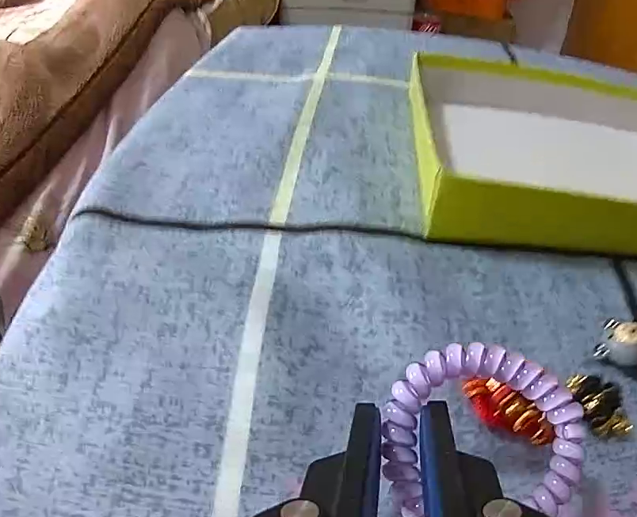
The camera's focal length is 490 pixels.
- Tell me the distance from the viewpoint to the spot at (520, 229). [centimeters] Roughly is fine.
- 20 cm
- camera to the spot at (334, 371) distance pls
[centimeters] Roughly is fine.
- 16 cm
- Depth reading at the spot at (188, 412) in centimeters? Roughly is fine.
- 15 cm
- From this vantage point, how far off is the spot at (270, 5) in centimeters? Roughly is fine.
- 122 cm
